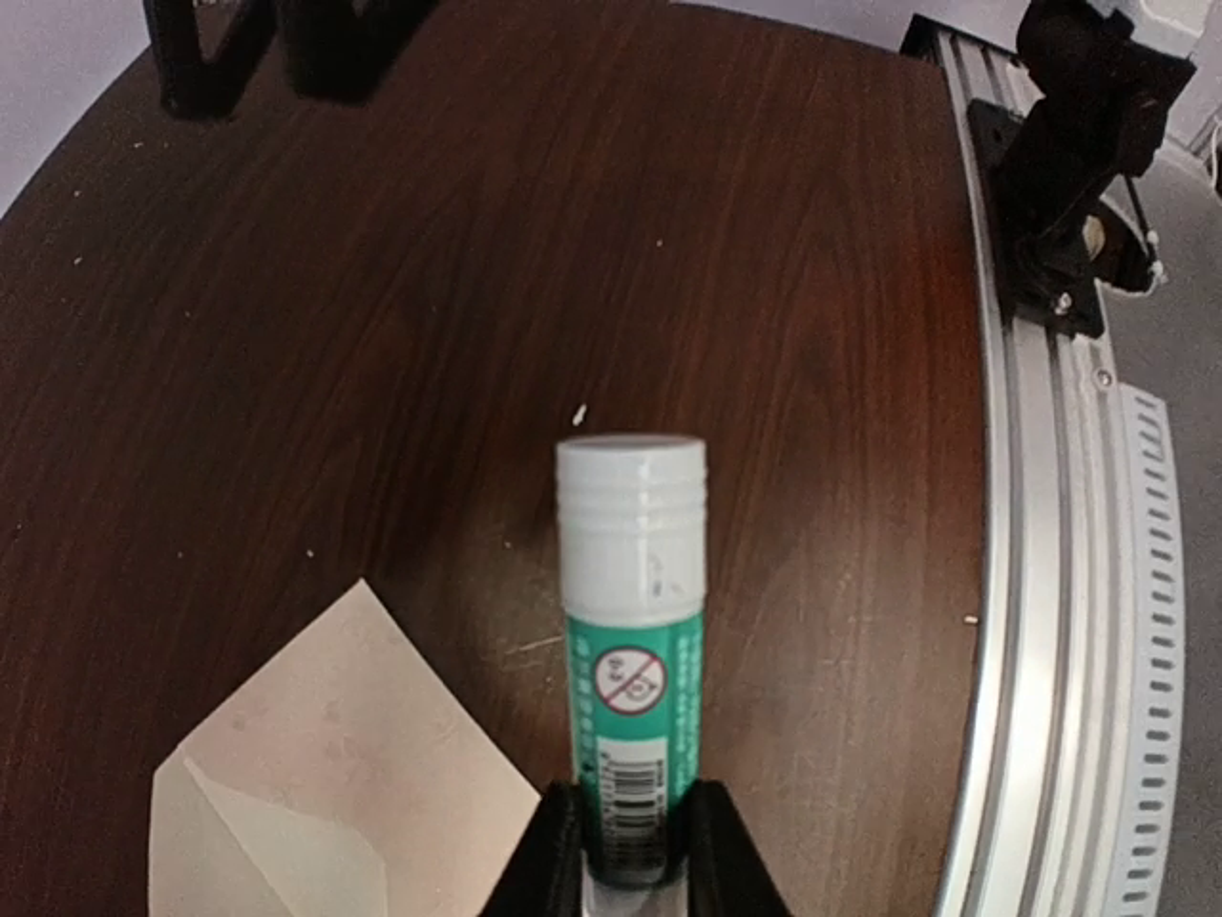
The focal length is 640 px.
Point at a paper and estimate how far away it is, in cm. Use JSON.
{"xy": [337, 791], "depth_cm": 20.3}
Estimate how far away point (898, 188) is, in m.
0.325
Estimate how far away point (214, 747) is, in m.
0.204
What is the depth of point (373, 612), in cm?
22.8
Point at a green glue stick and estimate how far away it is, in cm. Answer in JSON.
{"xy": [631, 495], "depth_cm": 7.6}
